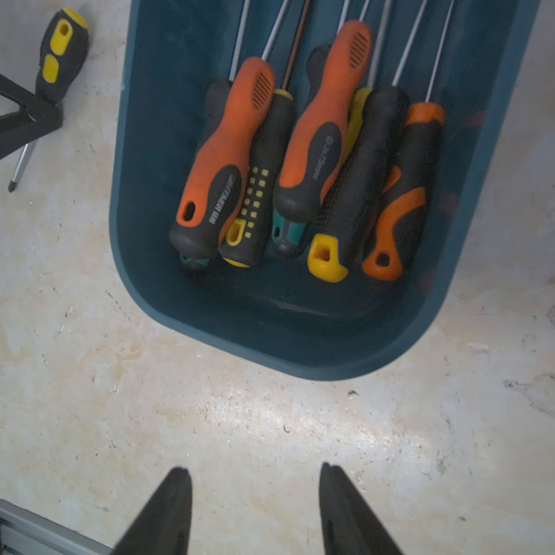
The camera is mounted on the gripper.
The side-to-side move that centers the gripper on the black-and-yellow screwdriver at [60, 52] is 14.7 cm to the left.
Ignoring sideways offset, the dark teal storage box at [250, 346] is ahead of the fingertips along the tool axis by 5.7 cm.
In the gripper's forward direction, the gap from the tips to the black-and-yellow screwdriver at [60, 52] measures 21.7 cm.
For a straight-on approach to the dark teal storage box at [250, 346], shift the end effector 0.4 cm to the left and 0.2 cm up.
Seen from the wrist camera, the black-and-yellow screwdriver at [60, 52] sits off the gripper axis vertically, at 13.4 cm up.
